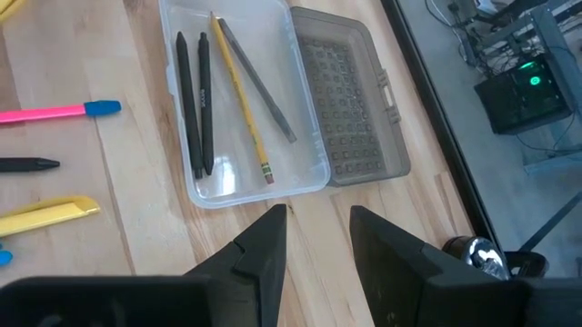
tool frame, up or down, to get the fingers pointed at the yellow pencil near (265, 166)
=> Down
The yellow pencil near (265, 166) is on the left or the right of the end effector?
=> Left
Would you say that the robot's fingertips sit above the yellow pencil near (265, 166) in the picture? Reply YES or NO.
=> NO
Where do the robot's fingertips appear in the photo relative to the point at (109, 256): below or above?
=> Above
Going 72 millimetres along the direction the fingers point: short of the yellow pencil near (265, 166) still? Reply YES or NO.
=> YES
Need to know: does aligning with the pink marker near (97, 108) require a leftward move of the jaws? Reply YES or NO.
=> YES
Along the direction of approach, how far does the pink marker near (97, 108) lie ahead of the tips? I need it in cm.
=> 13.3 centimetres
